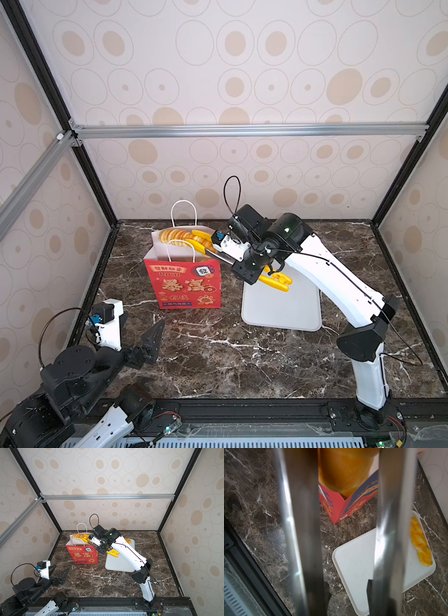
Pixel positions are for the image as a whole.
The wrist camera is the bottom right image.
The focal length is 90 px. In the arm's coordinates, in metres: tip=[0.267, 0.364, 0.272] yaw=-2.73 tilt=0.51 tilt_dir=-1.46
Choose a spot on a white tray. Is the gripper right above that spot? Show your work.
White tray: at (354, 564)
Spot straight below the gripper: (337, 547)
Offset right in the picture ≈ 0.064 m
Offset up in the picture ≈ -0.058 m
Picture right, in the arm's axes = (cos(yaw), sin(yaw)) = (cos(-2.73), sin(-2.73)) = (-0.916, -0.400)
Picture up, in the arm's axes = (-sin(yaw), cos(yaw)) = (0.400, -0.916)
Move = offset right × picture right + offset up × picture up = 0.064 × (-0.916, -0.400) + (-0.058) × (0.400, -0.916) = (-0.082, 0.028) m
Goal = tip + move = (0.267, 0.364) + (-0.082, 0.028) = (0.185, 0.392) m
Length of the move = √((-0.082)² + 0.028²) = 0.087 m
Lined up (within 0.02 m)? 0.087 ≥ 0.02, so no
